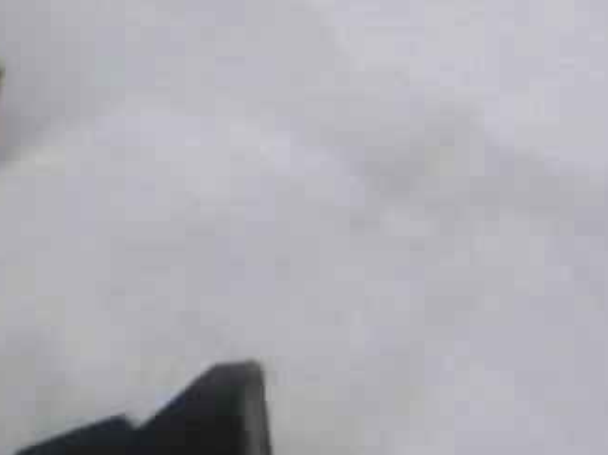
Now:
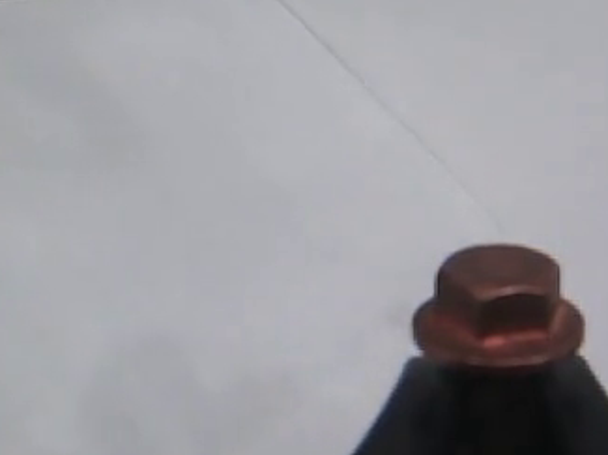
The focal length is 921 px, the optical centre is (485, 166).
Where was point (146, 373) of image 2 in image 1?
[275, 130]
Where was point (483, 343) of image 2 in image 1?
moved
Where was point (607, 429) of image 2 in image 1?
on the gripper
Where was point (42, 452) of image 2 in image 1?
[191, 200]
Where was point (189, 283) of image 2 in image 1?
[300, 46]
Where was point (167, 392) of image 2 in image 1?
[297, 147]
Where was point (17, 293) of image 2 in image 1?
[137, 51]
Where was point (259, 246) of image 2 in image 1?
[360, 11]
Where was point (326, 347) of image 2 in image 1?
[439, 109]
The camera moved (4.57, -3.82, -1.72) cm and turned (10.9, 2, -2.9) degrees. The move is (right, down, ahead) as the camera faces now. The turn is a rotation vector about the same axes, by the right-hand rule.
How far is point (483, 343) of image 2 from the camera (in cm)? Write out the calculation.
Same point in image 1: it moved, so can't triangulate
Estimated depth ≈ 10.3 cm
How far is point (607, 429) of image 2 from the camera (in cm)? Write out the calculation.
Same point in image 1: it moves with the camera, so can't triangulate
Estimated depth ≈ 9.4 cm
